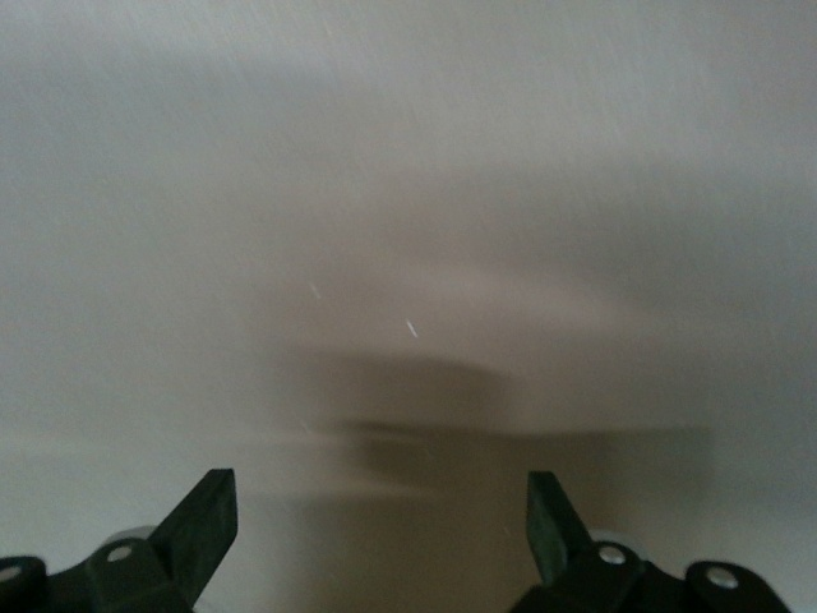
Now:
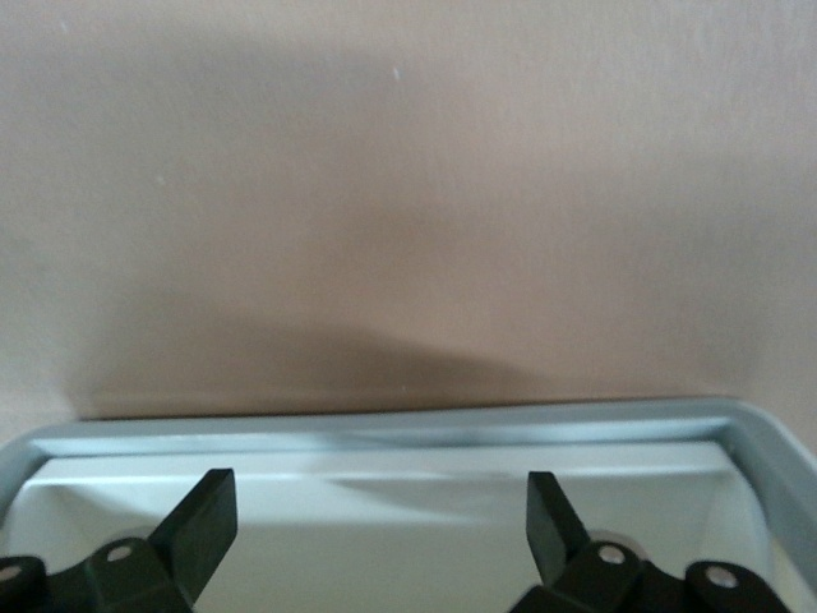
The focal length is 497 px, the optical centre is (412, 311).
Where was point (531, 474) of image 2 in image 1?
on the gripper
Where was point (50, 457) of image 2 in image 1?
out of view
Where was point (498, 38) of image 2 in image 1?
hidden
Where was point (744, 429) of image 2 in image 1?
out of view
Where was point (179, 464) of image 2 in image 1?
out of view
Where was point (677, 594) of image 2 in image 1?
on the gripper
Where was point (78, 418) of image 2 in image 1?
out of view
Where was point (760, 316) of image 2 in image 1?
out of view
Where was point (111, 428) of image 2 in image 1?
out of view
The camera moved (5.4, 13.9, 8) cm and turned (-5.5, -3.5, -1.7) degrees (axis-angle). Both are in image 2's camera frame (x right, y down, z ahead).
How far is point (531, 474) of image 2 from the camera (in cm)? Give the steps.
Match in image 1: it moves with the camera, so can't triangulate
Depth ≈ 14.6 cm
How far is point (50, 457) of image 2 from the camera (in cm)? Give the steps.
Match in image 1: out of view, so can't triangulate
Depth ≈ 19.3 cm
